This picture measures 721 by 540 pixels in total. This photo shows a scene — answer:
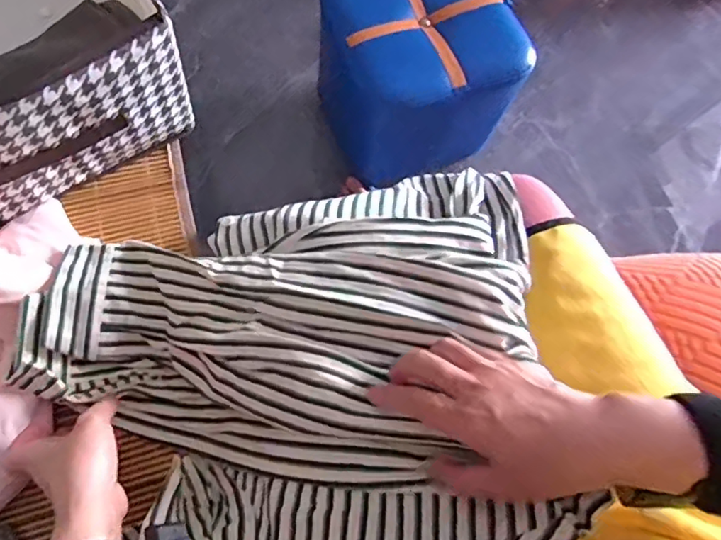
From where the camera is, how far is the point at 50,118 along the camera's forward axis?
420 millimetres

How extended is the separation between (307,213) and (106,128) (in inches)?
8.23

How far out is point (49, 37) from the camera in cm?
52.0

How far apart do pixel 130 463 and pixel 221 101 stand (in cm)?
74.4

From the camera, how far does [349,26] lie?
0.812 metres

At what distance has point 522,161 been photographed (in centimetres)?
110.4

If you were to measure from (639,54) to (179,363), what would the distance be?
1162mm

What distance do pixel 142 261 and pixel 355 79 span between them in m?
0.511

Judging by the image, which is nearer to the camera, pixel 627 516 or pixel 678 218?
pixel 627 516

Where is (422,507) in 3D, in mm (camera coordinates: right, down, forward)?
(39, 166, 430)

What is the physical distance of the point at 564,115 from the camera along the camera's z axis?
3.850 ft

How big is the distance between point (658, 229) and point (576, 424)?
33.23 inches

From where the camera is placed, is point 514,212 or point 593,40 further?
point 593,40

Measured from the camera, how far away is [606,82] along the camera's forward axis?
1206 mm

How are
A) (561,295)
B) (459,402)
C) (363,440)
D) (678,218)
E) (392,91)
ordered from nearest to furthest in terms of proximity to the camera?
(459,402), (363,440), (561,295), (392,91), (678,218)

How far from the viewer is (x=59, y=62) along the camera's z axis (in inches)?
19.79

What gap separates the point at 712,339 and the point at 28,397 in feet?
2.101

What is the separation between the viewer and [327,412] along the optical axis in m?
0.443

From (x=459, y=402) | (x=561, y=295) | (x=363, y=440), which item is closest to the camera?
(x=459, y=402)

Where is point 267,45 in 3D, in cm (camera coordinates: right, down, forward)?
(-20.2, -48.5, 112.7)

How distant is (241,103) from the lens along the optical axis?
1.056 metres

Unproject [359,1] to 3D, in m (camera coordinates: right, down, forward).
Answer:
(-0.003, -0.414, 0.818)

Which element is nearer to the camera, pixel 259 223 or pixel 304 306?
pixel 304 306
